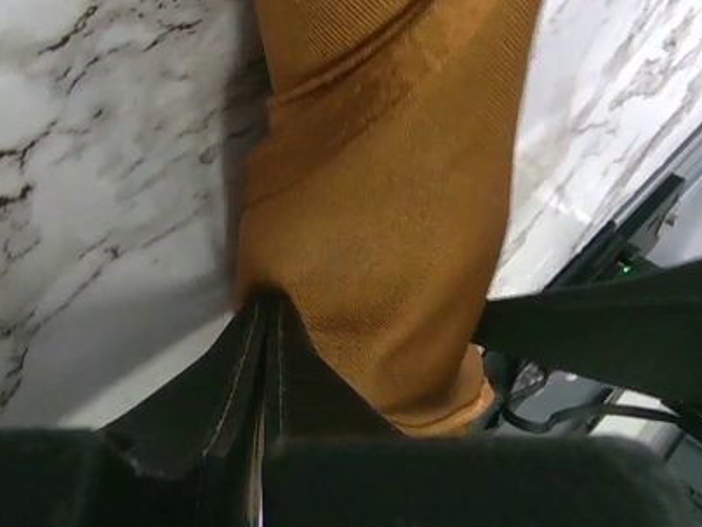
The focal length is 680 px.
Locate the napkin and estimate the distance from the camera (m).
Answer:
[398,63], 0.105 m

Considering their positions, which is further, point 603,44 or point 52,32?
point 603,44

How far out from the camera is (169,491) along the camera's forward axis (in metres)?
0.045

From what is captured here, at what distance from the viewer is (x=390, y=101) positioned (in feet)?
0.357

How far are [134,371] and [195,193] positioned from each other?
42mm

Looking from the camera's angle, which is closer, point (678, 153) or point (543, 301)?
point (543, 301)

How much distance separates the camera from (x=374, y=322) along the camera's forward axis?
0.481 ft

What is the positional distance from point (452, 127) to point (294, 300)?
0.047 meters

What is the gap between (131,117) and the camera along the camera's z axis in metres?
0.103

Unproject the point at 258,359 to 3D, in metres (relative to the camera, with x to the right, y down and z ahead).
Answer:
(-0.015, 0.015, 0.109)

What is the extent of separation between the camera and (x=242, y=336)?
117mm

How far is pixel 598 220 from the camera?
38.4 cm

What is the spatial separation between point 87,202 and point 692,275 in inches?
5.12

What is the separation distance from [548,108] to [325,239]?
0.139 meters

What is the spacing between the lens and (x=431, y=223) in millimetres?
134

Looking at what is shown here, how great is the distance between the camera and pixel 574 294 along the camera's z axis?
170 millimetres

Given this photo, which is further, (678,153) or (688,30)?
(678,153)

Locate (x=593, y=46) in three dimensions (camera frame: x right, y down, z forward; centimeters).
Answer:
(8.3, -7.5, 23.6)
